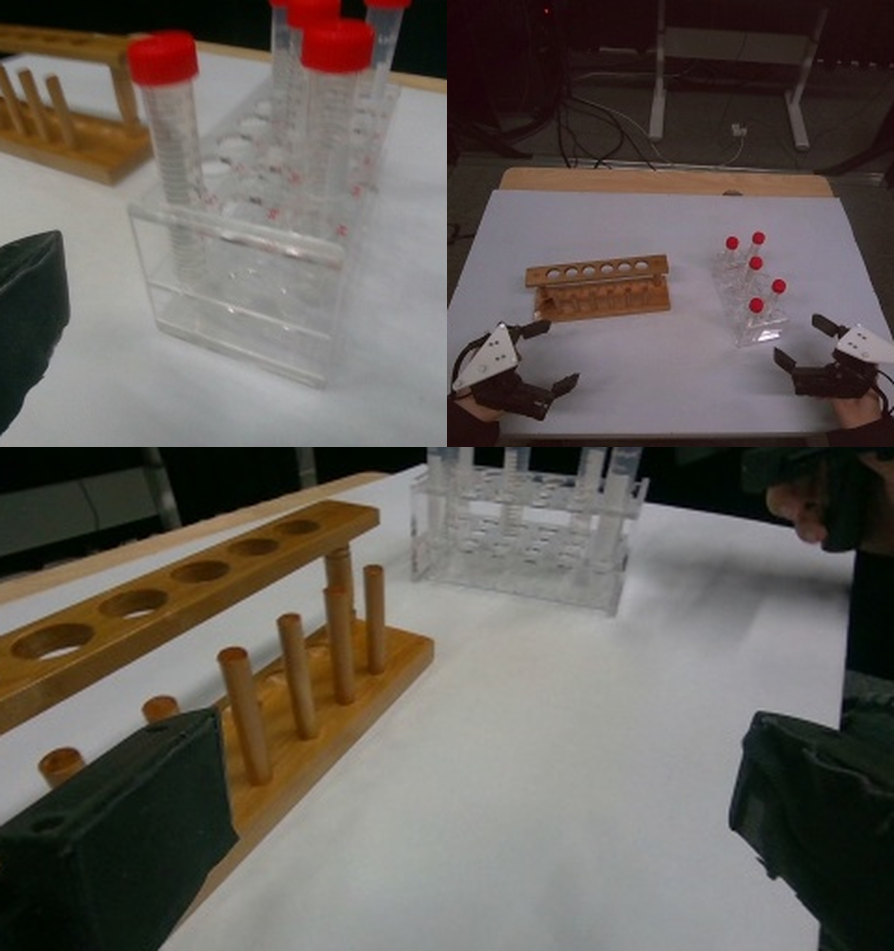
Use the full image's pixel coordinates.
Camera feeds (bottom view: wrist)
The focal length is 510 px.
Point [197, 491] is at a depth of 219.4 cm.
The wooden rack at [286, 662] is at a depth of 20.2 cm.
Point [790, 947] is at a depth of 17.0 cm.
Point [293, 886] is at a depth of 18.4 cm.
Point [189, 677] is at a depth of 29.0 cm.
